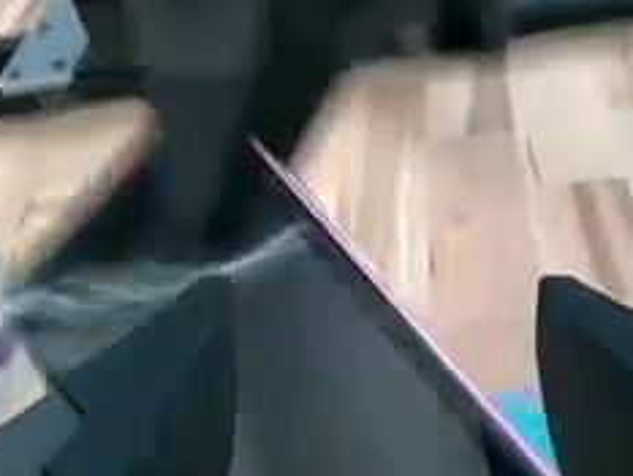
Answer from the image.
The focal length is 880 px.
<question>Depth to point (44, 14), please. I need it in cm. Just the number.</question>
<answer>57.4</answer>
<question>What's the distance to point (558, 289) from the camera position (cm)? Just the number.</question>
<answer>10.2</answer>
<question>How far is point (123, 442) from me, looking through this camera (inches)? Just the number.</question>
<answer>2.7</answer>
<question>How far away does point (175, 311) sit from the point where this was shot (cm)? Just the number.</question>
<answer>9.4</answer>
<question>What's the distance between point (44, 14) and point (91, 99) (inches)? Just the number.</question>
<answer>3.7</answer>
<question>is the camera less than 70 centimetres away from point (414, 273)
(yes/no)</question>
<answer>Yes.</answer>
